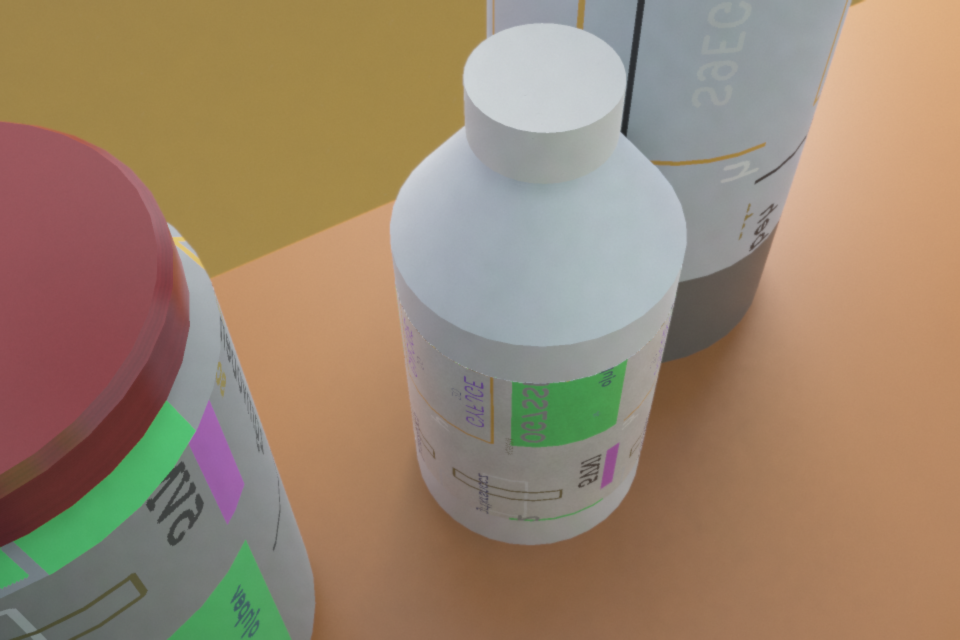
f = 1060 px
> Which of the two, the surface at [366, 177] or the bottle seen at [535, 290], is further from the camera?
the surface at [366, 177]
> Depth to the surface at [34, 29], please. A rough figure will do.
1.84m
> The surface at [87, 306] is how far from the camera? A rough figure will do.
0.16m
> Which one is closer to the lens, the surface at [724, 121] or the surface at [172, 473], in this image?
the surface at [172, 473]
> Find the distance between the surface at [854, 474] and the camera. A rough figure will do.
0.30m
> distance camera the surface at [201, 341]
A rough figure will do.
0.18m
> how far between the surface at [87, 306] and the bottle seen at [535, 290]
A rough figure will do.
0.08m
